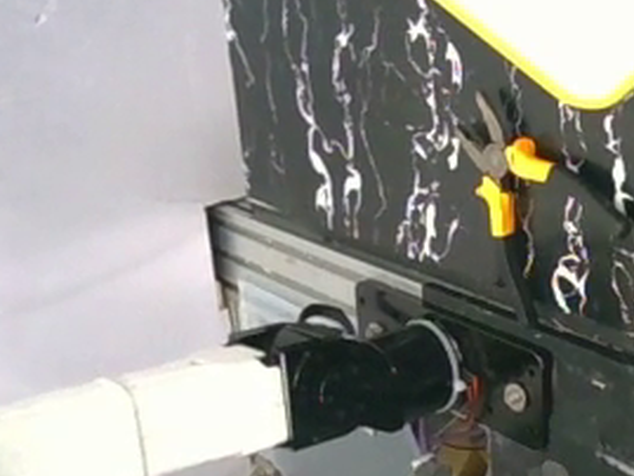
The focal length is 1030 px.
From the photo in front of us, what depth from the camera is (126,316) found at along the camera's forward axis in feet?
3.04

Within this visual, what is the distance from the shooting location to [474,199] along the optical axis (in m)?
0.64

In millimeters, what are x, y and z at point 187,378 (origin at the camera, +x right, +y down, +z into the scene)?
(-70, 79, 587)

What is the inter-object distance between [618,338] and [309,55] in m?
0.32

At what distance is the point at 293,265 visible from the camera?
0.86m

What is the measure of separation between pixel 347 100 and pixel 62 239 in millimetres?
285

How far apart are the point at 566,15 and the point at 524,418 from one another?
0.27m

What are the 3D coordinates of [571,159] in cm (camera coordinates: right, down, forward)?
(14.2, -4.4, 56.1)

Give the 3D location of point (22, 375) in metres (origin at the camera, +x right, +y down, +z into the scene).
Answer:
(-0.236, 0.115, 0.884)

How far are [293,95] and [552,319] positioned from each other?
0.953 feet

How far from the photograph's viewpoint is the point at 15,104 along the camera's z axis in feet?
2.75

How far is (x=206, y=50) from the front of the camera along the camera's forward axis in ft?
2.96

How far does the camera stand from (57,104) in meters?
0.85

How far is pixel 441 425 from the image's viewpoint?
0.71 meters

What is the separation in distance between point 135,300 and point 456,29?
0.43m

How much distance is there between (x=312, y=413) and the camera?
61.2 centimetres

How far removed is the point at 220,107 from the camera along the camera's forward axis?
0.93m

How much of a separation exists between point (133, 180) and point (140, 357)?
6.22 inches
